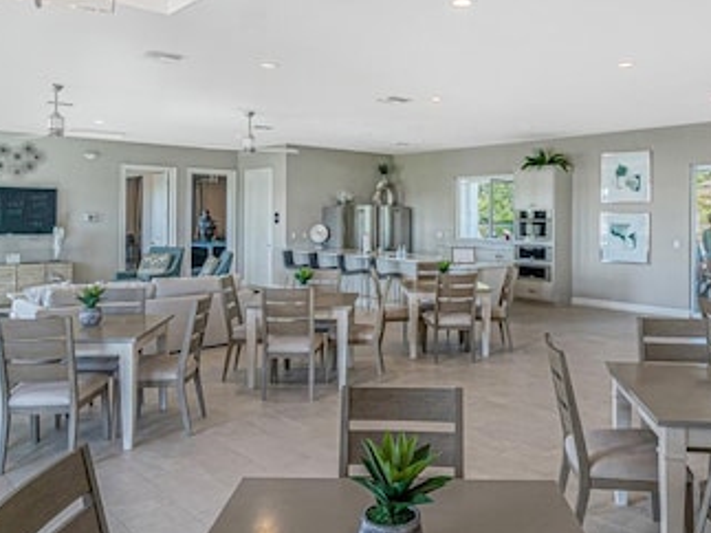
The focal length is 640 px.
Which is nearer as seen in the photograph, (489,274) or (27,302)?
(27,302)

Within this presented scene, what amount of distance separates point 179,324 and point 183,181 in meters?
6.85

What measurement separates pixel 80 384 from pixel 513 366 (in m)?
3.91

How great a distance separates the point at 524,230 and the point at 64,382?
8472 mm

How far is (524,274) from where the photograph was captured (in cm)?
1111

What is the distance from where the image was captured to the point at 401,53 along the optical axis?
5067 mm

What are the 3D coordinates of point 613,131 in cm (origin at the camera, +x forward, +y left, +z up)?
(974, -414, 217)

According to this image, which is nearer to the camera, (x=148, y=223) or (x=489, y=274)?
(x=489, y=274)

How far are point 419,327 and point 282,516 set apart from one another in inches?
209

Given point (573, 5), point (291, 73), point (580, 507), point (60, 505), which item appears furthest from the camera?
point (291, 73)

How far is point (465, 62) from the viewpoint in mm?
5320

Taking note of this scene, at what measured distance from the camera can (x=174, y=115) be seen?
28.5ft

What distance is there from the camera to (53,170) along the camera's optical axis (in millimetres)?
11293

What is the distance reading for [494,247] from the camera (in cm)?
1166

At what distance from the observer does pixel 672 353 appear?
3.38 meters

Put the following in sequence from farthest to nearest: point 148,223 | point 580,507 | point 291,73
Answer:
point 148,223
point 291,73
point 580,507

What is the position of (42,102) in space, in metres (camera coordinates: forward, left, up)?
(7.87, 3.73, 2.01)

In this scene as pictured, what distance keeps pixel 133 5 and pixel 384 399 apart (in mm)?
3213

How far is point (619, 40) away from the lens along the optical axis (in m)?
4.53

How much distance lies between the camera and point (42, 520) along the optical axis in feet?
4.89

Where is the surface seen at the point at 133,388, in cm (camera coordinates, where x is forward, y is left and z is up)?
(436, 141, -76)

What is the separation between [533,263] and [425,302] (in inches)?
187

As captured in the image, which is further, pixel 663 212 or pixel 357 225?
pixel 357 225
